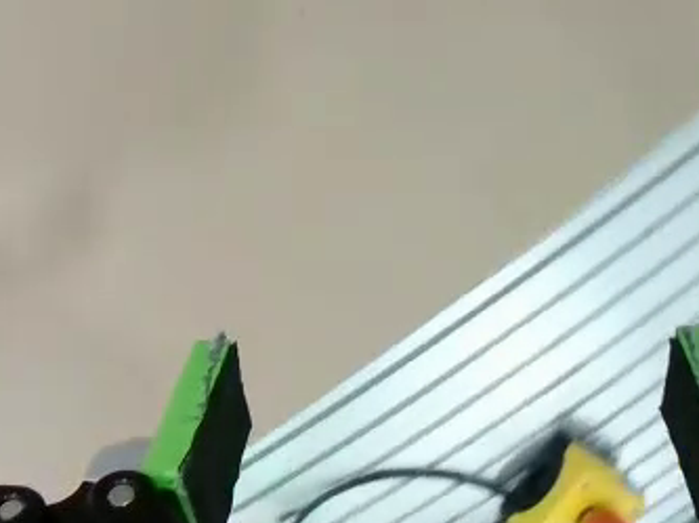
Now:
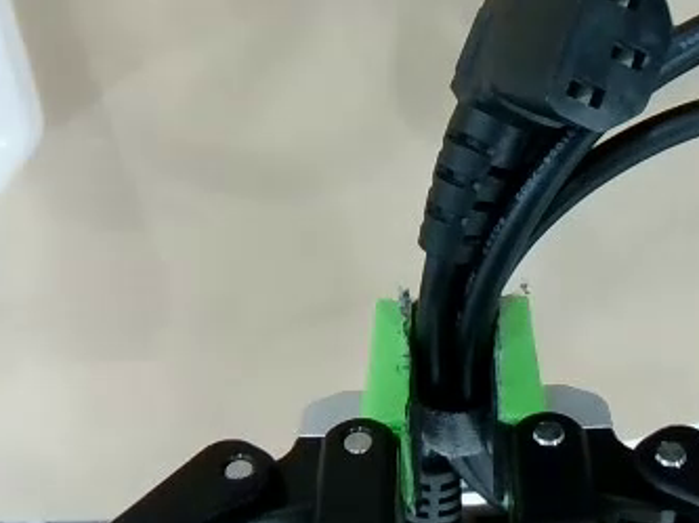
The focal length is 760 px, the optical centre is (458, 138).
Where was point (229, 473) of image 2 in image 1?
on the gripper
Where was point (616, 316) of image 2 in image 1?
[225, 247]
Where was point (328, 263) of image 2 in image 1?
out of view
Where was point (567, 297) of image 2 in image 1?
[164, 245]
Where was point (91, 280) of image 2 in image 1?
out of view
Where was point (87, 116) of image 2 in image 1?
out of view
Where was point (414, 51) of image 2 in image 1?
out of view
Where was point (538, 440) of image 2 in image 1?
on the gripper
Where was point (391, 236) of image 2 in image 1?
out of view
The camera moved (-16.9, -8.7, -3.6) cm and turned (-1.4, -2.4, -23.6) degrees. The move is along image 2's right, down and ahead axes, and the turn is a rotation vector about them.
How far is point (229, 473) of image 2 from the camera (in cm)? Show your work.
Same point in image 1: it moves with the camera, so can't triangulate
Estimated depth ≈ 9.8 cm
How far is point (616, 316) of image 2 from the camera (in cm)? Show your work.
Same point in image 1: (225, 247)
Lens distortion: too large to triangulate
Estimated depth ≈ 35.0 cm
